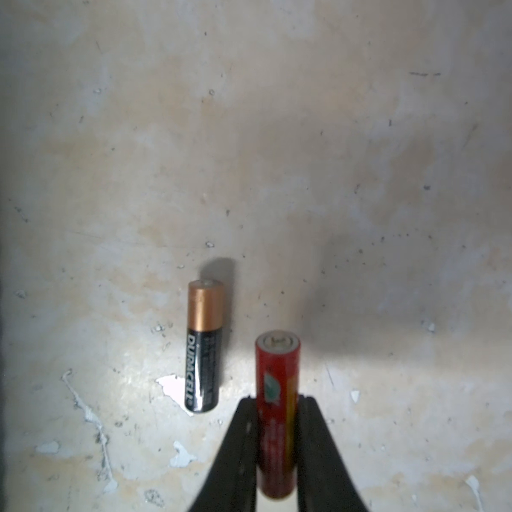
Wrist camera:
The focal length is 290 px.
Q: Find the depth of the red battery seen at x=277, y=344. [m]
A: approx. 0.080 metres
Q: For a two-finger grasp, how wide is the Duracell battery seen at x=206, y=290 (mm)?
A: approx. 13 millimetres
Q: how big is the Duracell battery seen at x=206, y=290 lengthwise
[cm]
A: approx. 4.9 centimetres
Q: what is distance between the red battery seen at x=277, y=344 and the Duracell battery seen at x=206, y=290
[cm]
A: approx. 3.8 centimetres
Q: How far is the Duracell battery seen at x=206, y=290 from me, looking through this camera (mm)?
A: approx. 107 millimetres
